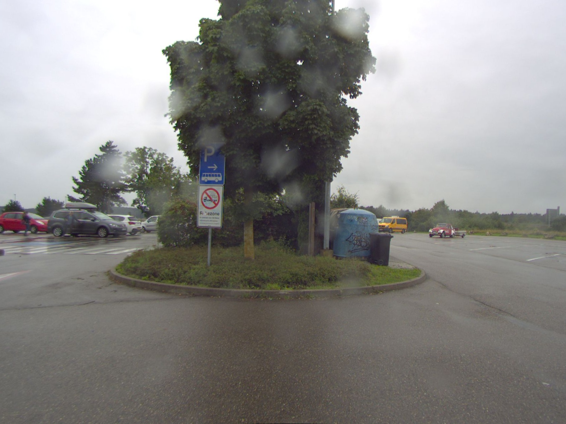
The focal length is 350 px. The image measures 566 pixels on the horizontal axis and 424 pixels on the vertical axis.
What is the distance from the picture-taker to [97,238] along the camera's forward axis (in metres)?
22.1

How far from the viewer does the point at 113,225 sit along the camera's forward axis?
2234 cm

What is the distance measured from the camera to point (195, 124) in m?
7.31

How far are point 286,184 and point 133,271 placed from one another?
12.9ft

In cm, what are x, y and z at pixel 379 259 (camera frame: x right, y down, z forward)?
(279, 133, 1004)

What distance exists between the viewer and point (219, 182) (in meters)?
7.64

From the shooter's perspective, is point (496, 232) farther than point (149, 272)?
Yes

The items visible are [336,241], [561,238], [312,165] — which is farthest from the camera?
[561,238]

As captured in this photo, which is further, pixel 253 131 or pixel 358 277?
pixel 358 277

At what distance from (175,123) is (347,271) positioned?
16.1ft

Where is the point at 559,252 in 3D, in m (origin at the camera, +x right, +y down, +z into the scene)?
(14.87, 2.12, 18.53)

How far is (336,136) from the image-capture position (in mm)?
7131

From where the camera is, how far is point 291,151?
7.56 metres

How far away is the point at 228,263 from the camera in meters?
7.66

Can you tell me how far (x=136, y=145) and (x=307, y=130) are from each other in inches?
2569

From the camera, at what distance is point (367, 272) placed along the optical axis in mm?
8272

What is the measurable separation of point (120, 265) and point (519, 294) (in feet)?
30.0

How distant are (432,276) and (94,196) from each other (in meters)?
60.6

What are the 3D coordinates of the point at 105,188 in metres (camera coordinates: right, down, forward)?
(-30.10, -3.85, 59.65)

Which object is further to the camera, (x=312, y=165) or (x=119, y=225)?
(x=119, y=225)

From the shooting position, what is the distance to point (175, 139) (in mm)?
7695

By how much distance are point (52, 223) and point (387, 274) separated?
2228cm

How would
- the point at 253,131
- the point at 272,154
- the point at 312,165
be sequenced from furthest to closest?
the point at 272,154 → the point at 312,165 → the point at 253,131
